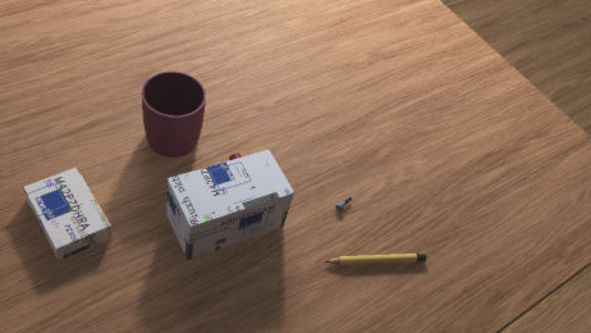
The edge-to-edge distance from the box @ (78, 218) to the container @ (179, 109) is 3.3 inches.
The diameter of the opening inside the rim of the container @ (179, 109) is 2.5 inches.
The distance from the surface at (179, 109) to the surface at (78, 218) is 7.2 inches.
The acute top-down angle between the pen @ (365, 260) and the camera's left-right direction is 9 deg.
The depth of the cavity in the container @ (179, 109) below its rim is 2.7 inches.
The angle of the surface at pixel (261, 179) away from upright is 90 deg.
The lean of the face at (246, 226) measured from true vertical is 0 deg.
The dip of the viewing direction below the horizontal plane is 51 deg.
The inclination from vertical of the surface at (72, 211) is 90 deg.
